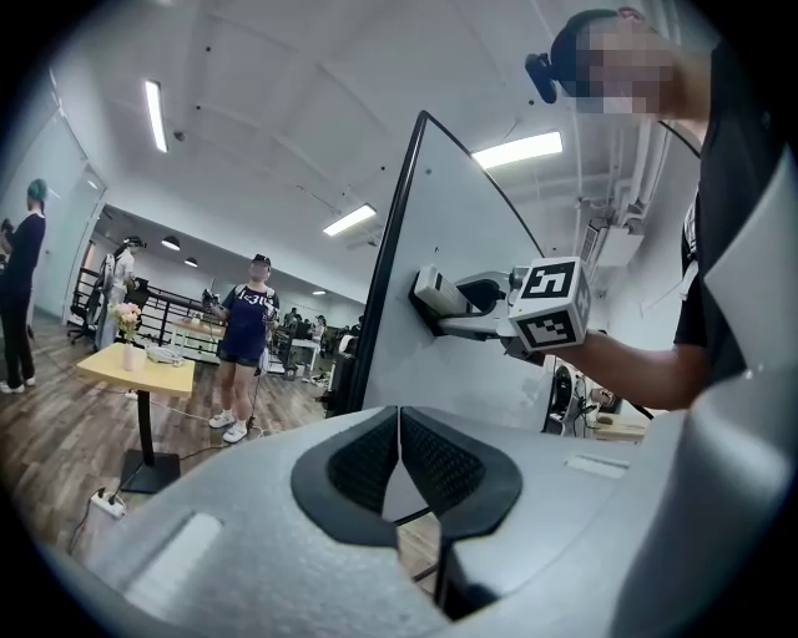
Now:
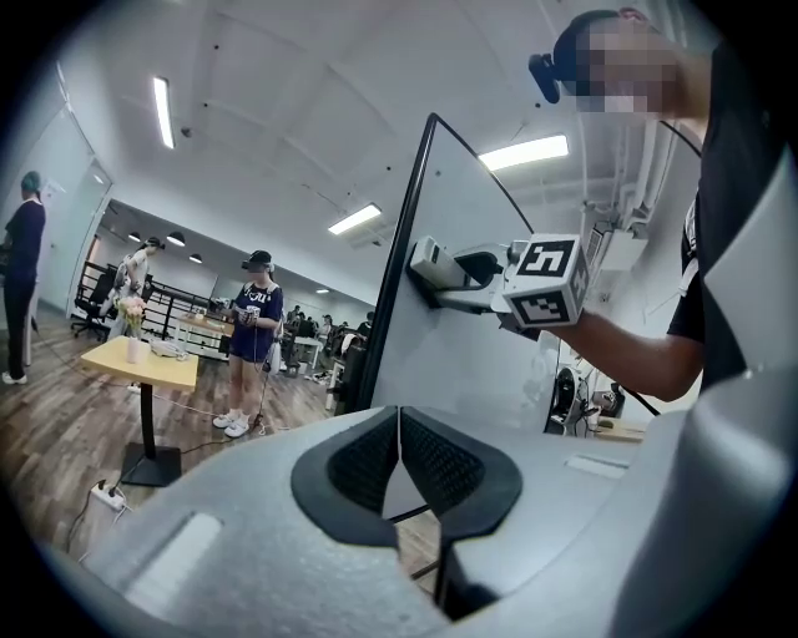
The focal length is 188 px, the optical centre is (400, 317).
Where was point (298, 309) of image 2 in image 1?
[295, 311]
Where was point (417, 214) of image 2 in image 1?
[406, 216]
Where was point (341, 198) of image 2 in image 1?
[335, 199]
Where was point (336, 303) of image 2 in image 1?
[332, 304]
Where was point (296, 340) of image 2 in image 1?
[293, 343]
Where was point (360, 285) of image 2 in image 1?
[357, 286]
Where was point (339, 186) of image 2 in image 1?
[333, 187]
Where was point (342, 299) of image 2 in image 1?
[338, 300]
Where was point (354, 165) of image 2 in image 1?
[348, 165]
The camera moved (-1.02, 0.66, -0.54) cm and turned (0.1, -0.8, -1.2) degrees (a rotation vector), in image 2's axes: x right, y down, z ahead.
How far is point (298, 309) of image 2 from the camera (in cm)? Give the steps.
Same point in image 1: (295, 311)
Lens distortion: too large to triangulate
Depth ≈ 424.2 cm
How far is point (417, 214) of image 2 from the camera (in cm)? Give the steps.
Same point in image 1: (406, 216)
Lens distortion: small
Without the rotation = (406, 216) rotated by (-0.1, 0.8, 1.2) degrees = (411, 217)
Disparity in x = 411 − 417 = -6 px, too small to triangulate
Depth ≈ 28.6 cm
